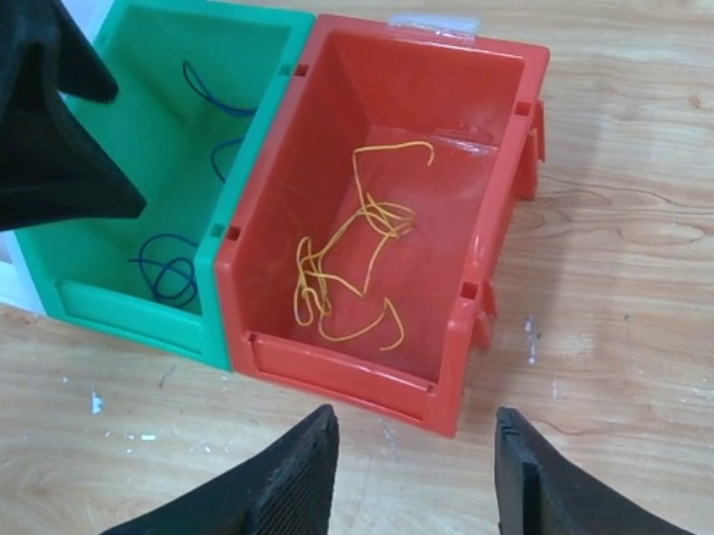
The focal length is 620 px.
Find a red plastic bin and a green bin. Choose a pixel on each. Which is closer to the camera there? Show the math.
Red plastic bin: at (395, 85), depth ≈ 32.8 cm
Green bin: at (123, 270), depth ≈ 37.2 cm
Compare the depths: 32.8 < 37.2
Closer: red plastic bin
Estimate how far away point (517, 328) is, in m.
0.329
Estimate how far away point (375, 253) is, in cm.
34.9
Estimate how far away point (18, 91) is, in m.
0.206
